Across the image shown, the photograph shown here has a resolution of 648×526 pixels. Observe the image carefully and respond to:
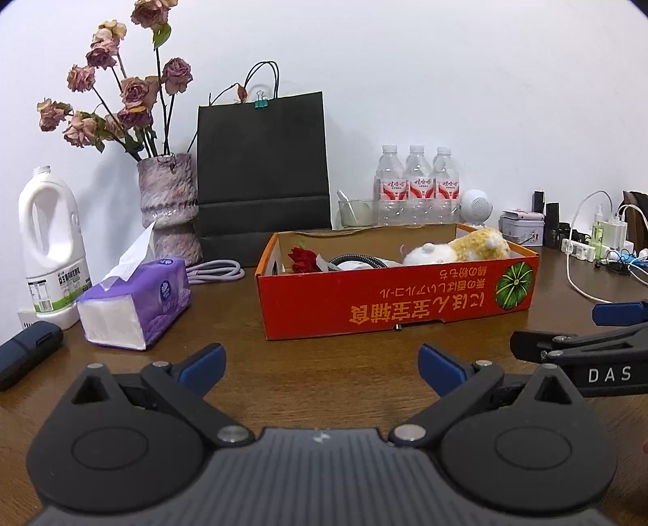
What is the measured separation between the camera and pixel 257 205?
54.9 cm

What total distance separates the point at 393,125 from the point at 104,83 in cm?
77.1

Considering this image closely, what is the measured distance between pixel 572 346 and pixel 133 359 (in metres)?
0.36

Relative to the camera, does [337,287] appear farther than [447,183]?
No

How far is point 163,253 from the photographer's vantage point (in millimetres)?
577

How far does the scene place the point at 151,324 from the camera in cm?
29.3

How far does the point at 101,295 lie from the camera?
264mm

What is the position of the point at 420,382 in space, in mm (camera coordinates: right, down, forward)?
(79, 91, 225)

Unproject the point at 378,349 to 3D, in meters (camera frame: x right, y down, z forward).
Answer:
(0.053, 0.074, 0.276)

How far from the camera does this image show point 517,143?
2.025ft

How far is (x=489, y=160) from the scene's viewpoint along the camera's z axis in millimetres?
635

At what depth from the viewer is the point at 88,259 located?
2.240 feet

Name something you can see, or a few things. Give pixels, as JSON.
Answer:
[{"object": "dark cable", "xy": [357, 258]}]

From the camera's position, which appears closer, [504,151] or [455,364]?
[455,364]

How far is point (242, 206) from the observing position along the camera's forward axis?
1.794 ft

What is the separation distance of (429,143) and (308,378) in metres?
0.60

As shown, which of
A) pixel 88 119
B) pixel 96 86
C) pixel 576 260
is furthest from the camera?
pixel 96 86

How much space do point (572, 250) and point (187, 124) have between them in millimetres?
941
